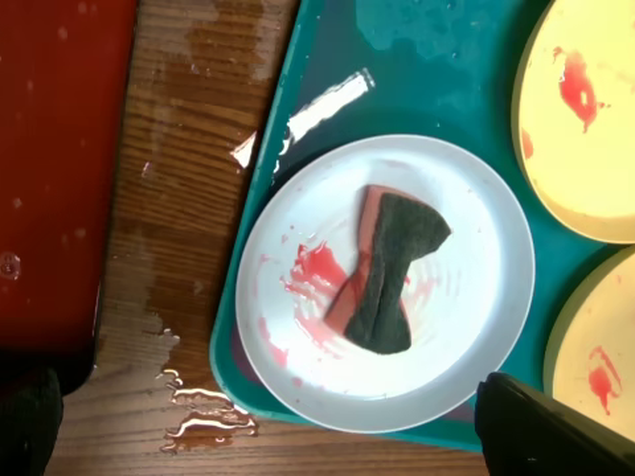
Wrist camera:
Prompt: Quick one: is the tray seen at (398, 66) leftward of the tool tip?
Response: no

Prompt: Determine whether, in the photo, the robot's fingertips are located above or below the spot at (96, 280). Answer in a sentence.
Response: In the photo, the robot's fingertips are below the spot at (96, 280).

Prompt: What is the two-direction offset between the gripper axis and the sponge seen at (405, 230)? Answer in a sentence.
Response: Go 3.1 inches right and 1.3 inches down.

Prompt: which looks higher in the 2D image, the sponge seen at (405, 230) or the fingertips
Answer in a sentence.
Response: The sponge seen at (405, 230) is higher in the 2D image.

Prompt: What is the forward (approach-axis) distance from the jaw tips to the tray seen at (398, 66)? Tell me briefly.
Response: Around 7.8 inches forward.

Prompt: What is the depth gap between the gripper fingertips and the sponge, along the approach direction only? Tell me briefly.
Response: Approx. 6.1 inches.

